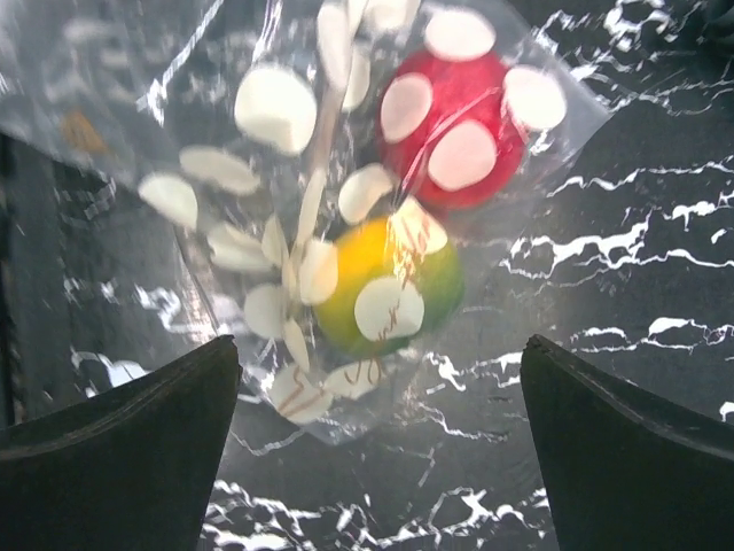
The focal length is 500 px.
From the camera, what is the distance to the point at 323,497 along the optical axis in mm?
280

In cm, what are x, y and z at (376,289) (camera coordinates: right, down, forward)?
(0.4, 0.6, 20.7)

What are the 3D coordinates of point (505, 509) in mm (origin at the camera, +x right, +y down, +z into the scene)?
(83, 139, 291)

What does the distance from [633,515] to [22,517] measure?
0.293 feet

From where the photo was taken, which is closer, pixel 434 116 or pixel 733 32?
pixel 434 116

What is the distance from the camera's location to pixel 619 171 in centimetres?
29.1

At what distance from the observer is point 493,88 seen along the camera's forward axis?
0.670 ft

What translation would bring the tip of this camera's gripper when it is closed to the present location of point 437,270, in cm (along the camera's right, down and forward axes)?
(2.7, -2.3, 6.5)

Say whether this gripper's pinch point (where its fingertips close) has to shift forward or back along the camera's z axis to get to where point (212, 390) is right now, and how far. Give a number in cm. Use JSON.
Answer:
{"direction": "back", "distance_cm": 2.3}

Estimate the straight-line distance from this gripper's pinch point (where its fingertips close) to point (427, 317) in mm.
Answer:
69

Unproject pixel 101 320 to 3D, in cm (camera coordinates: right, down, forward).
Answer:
(-13.9, 2.4, 26.5)

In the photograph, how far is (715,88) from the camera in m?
0.295

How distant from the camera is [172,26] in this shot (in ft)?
0.864

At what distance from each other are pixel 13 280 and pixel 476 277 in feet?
0.814

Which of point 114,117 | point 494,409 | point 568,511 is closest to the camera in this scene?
point 568,511

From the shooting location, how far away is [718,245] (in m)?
0.299

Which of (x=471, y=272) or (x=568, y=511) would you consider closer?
(x=568, y=511)

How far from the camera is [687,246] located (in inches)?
11.68

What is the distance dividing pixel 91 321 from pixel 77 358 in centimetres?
2.1

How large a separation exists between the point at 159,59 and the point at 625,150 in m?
0.267

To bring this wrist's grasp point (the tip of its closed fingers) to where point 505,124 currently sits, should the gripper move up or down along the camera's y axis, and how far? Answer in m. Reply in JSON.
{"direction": "up", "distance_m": 0.083}

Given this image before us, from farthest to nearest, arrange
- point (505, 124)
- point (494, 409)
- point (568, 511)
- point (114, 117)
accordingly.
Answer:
point (494, 409)
point (114, 117)
point (505, 124)
point (568, 511)

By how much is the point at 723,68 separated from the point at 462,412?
0.862 feet

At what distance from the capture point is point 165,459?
10.0 cm

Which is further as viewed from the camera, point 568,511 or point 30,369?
point 30,369

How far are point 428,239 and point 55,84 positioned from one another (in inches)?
8.20

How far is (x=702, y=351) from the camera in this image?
300 millimetres
